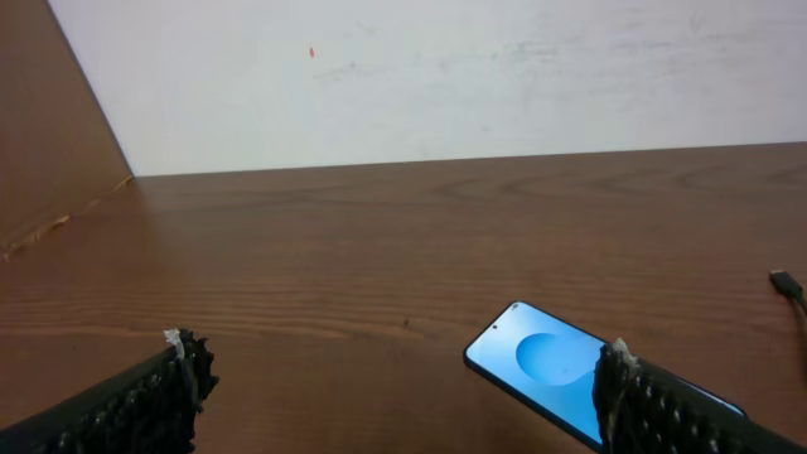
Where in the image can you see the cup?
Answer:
Not visible.
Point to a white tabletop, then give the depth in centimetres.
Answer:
White tabletop not found.
